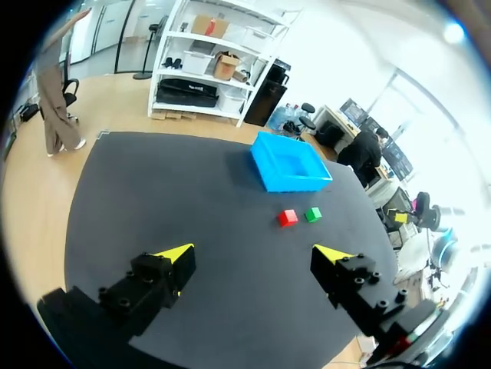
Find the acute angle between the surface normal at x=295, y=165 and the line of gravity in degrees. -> 2
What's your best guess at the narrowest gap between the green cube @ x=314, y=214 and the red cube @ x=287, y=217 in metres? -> 0.06
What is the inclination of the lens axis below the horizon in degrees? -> 44
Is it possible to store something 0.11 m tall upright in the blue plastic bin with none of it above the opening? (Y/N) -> N
